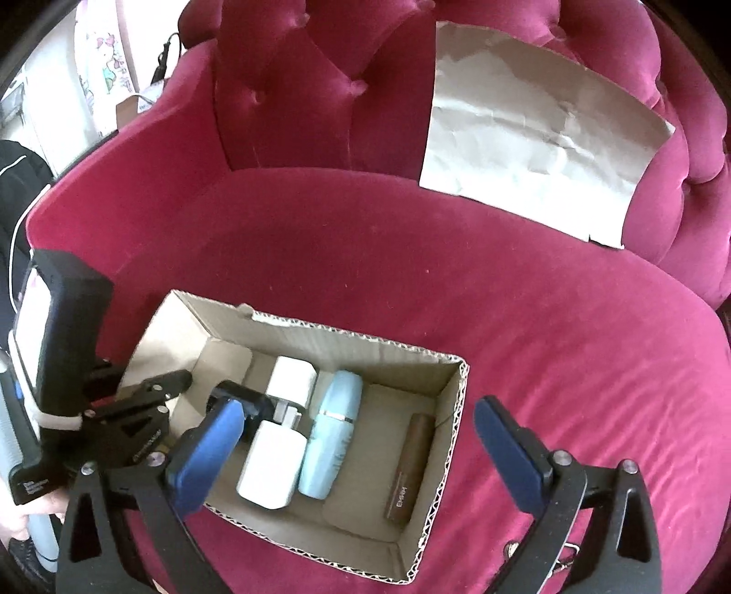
The spot at pixel [296, 396] or the spot at pixel [256, 238], farther from camera? Answer in JSON. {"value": "spot at pixel [256, 238]"}
depth of the spot at pixel [152, 428]
(Unit: centimetres) Answer in JSON. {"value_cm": 12.0}
Tell me the distance from the viewpoint to the spot at pixel [262, 304]. (Unit: centimetres) Answer in JSON. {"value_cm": 25.1}
Quick one: depth of the spot at pixel [369, 214] (centimetres)? Answer in JSON. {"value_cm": 31.1}
